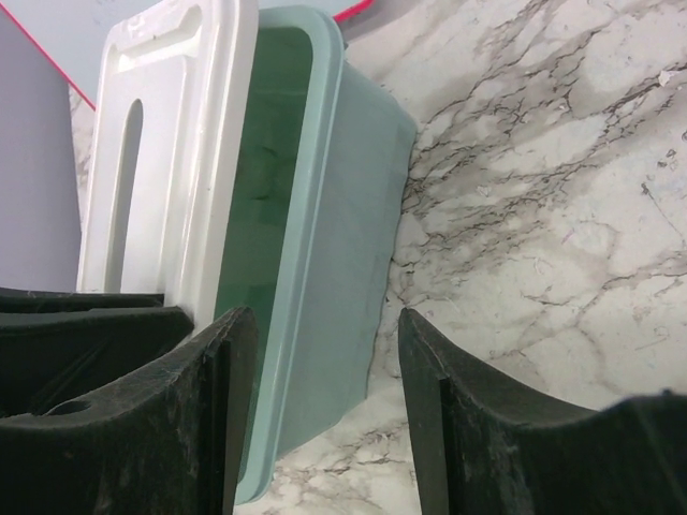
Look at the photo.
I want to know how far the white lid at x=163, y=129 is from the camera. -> 0.247m.
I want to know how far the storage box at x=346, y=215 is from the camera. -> 0.295m.
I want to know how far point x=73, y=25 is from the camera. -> 0.486m.
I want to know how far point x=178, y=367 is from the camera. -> 0.094m.
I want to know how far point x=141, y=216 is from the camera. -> 0.260m.
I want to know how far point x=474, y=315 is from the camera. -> 0.337m.
